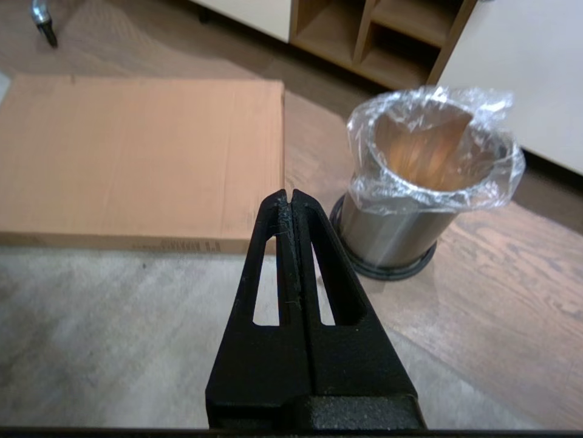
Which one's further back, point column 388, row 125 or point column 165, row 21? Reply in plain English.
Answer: As for point column 388, row 125 and point column 165, row 21, the farther away is point column 165, row 21.
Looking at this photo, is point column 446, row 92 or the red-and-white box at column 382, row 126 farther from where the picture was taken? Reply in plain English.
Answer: I don't see a red-and-white box.
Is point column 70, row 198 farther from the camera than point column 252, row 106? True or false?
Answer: false
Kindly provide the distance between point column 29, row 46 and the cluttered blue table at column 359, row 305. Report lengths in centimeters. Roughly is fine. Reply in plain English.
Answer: The camera can't see the cluttered blue table from here.
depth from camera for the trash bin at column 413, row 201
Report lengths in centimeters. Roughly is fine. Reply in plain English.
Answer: The photo places the trash bin at column 413, row 201 at a depth of 57 cm.
